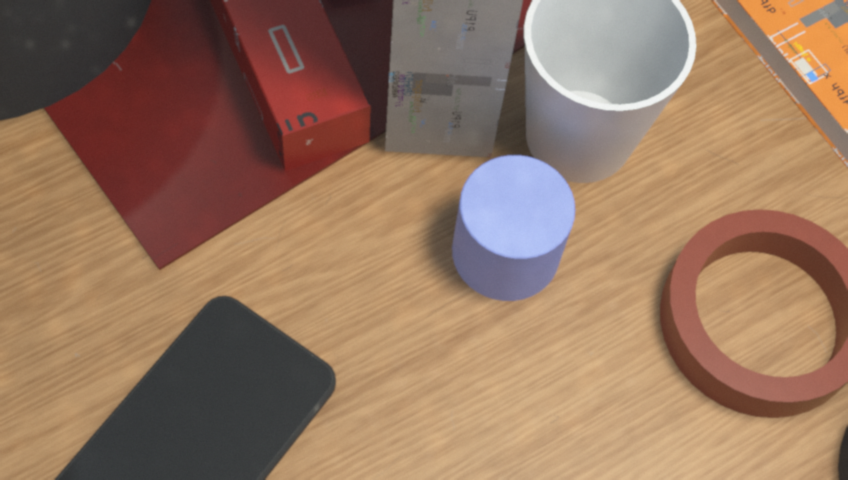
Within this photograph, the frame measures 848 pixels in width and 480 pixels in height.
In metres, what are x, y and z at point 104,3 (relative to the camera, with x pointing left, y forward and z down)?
(0.159, 0.682, -0.117)

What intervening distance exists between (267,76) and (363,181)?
0.073m

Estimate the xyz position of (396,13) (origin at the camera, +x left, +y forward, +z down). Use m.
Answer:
(0.012, 0.600, -0.099)

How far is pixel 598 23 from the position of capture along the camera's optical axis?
0.688 meters

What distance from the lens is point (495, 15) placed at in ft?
1.962

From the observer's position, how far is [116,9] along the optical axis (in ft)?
2.284

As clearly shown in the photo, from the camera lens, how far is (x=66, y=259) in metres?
0.679

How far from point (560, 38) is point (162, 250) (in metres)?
0.225

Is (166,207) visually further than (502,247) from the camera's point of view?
Yes

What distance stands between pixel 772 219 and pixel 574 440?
0.149 metres

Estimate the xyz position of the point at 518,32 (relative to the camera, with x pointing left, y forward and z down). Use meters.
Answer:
(-0.051, 0.748, -0.113)

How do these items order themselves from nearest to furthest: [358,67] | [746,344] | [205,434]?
[205,434] < [746,344] < [358,67]

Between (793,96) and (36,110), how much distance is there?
401 millimetres

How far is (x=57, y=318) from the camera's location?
0.665 m

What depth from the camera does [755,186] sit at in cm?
71.8

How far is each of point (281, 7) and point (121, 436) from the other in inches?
9.04

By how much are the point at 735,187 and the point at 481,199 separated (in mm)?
152

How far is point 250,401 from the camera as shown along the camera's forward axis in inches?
25.35

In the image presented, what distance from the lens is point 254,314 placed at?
2.175 feet

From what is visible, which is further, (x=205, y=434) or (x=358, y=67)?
(x=358, y=67)

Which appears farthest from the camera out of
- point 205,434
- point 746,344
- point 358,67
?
point 358,67

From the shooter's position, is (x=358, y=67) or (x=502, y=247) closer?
(x=502, y=247)

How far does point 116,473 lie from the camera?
0.626 metres
